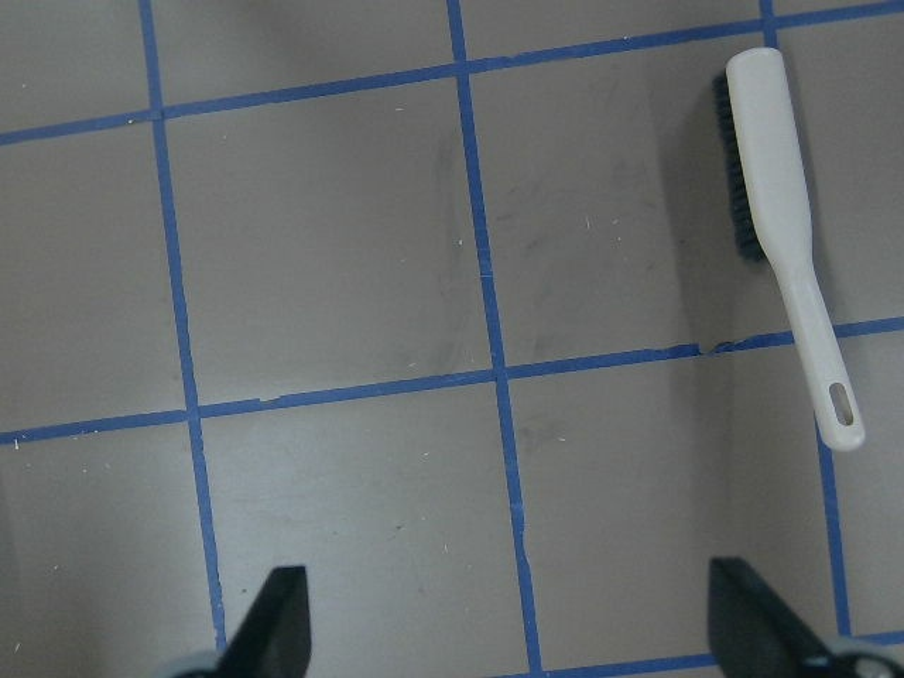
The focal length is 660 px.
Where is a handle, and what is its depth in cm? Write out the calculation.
Position in the image: (836, 408)
Opposite edges: (794, 269), (848, 450)
Apparent size = sqrt((848 - 794)^2 + (450 - 269)^2) = 189 px
Actual size: about 12.3 cm
Distance from the camera = focal length * actual size / apparent size = 660 * 12.3 / 189 = 43.0 cm
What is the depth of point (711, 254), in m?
0.500
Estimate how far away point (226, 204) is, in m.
0.514
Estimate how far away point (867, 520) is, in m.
0.499
